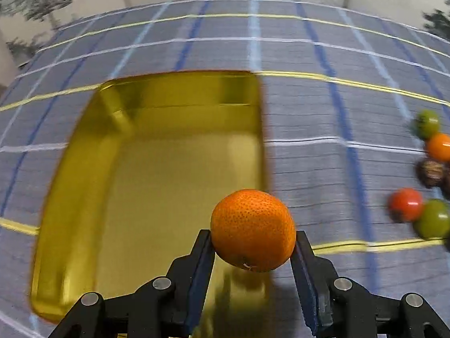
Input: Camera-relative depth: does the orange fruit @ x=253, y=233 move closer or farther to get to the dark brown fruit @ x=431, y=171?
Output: Farther.
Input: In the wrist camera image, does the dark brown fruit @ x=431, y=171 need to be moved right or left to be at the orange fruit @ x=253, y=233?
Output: Left.
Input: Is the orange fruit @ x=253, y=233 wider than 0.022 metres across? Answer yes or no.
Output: Yes.
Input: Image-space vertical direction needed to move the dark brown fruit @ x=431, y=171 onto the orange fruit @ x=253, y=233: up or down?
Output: Down.
